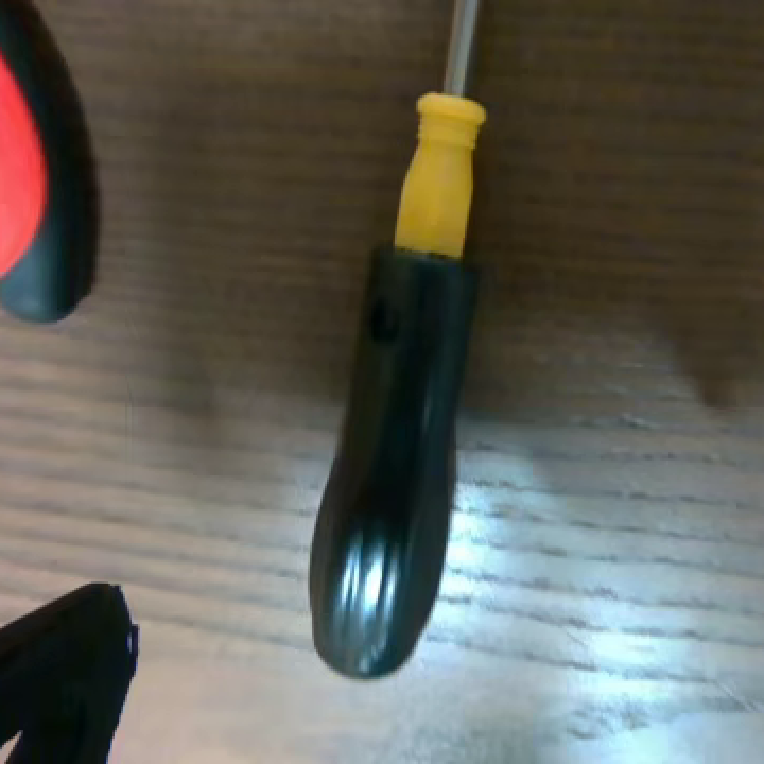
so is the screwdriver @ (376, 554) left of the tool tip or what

yes

